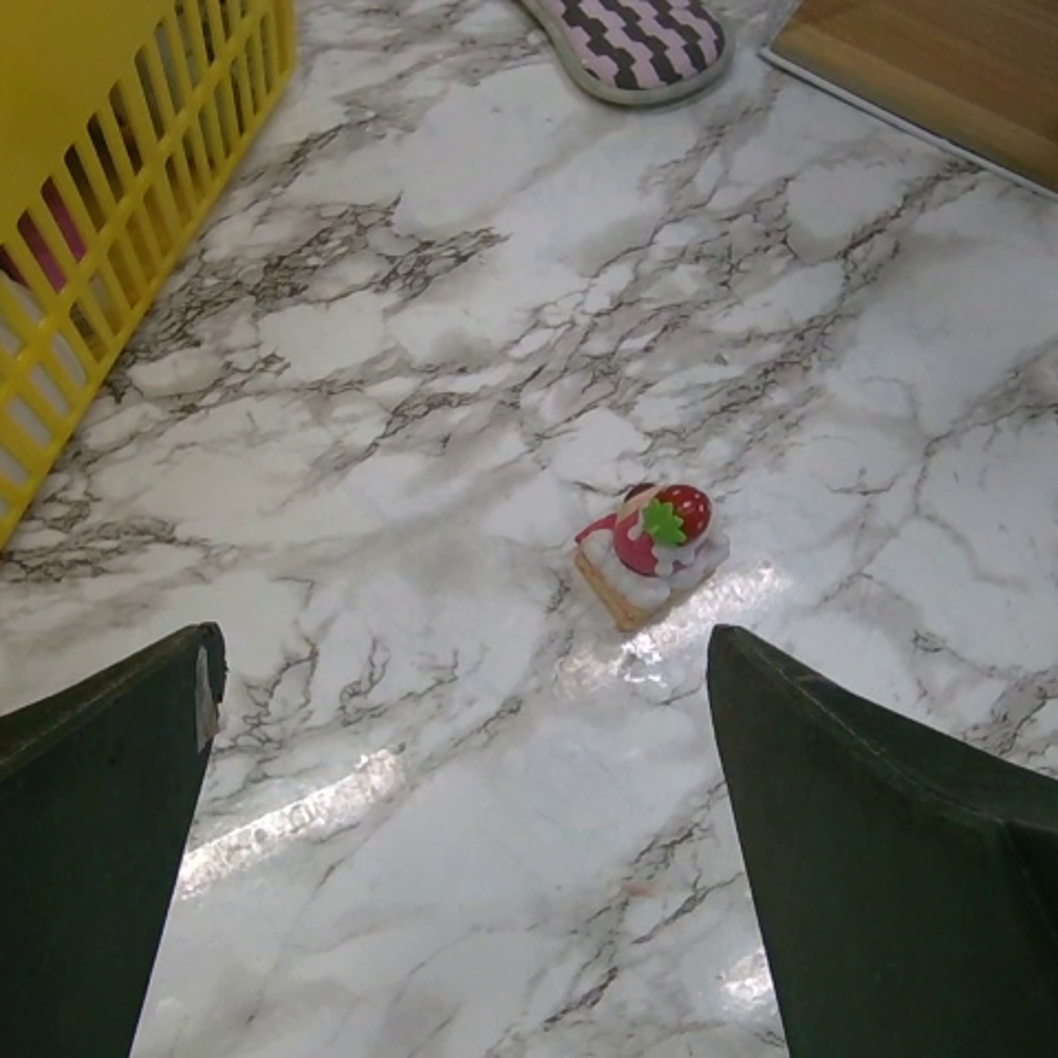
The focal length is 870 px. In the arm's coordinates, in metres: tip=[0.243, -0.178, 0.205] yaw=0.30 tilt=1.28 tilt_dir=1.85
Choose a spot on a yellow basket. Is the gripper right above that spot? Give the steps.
Yellow basket: pixel (12, 166)
Spot straight below the gripper: (458, 790)
Error right in the image ≈ -0.139 m
Error up in the image ≈ 0.167 m
Image right, in the arm's axes = (cos(yaw), sin(yaw)) = (cos(0.30), sin(0.30)) = (0.955, 0.296)
Image up, in the arm's axes = (-sin(yaw), cos(yaw)) = (-0.296, 0.955)
Move = error right * image right + error up * image up = -0.139 * (0.955, 0.296) + 0.167 * (-0.296, 0.955) = (-0.182, 0.118) m
Target = tip + move = (0.243, -0.178) + (-0.182, 0.118) = (0.061, -0.060) m
Length of the move = sqrt((-0.182)^2 + 0.118^2) = 0.217 m
Lined up (within 0.02 m)? 0.217 >= 0.02, so no
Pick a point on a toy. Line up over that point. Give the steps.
Toy: pixel (642, 556)
Spot straight below the gripper: (458, 790)
Error right in the image ≈ 0.065 m
Error up in the image ≈ 0.076 m
Image right, in the arm's axes = (cos(yaw), sin(yaw)) = (cos(0.30), sin(0.30)) = (0.955, 0.296)
Image up, in the arm's axes = (-sin(yaw), cos(yaw)) = (-0.296, 0.955)
Move = error right * image right + error up * image up = 0.065 * (0.955, 0.296) + 0.076 * (-0.296, 0.955) = (0.040, 0.092) m
Target = tip + move = (0.243, -0.178) + (0.040, 0.092) = (0.283, -0.086) m
Length of the move = sqrt(0.040^2 + 0.092^2) = 0.100 m
Lined up to begin with (within 0.02 m)? 0.100 >= 0.02, so no
